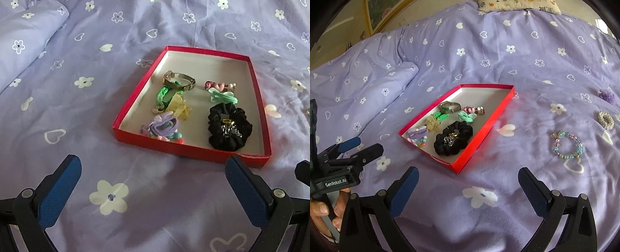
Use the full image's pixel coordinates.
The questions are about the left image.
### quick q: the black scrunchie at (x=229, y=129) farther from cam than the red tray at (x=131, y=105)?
no

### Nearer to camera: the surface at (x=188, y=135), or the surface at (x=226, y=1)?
surface at (x=188, y=135)

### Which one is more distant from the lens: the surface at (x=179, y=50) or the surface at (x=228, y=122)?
surface at (x=179, y=50)

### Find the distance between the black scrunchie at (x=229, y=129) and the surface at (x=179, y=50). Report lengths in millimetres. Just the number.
267

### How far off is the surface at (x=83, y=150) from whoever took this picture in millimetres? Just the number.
221

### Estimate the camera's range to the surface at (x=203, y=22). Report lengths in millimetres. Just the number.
466

